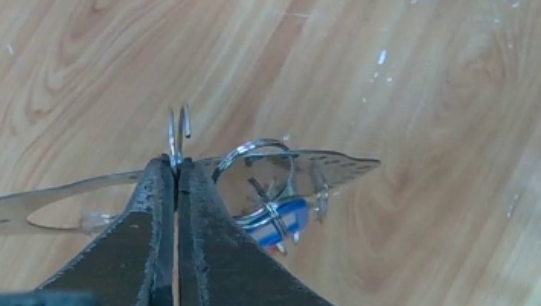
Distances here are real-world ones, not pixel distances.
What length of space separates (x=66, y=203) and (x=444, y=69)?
0.22 m

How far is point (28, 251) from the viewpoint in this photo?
1.177ft

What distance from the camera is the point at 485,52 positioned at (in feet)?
1.23

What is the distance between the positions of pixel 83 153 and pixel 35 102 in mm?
43

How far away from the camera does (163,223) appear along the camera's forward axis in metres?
0.11

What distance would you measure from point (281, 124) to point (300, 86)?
25 mm

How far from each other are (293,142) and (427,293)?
102mm

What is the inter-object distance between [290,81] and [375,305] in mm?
126

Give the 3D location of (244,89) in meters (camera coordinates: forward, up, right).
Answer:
(0.374, 0.037, -0.016)

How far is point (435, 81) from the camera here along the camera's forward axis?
0.37m

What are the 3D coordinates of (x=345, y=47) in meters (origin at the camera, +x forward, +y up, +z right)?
(0.377, 0.060, 0.041)

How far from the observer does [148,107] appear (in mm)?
373

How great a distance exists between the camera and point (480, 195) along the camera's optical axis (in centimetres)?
36.1

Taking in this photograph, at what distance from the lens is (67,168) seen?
1.205 ft

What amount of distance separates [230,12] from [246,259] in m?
0.31

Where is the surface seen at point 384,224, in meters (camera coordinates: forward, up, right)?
(0.359, -0.037, 0.058)

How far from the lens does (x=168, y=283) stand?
0.278 ft

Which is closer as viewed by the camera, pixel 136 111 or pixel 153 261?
pixel 153 261

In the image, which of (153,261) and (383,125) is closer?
(153,261)

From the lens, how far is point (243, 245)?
0.323ft
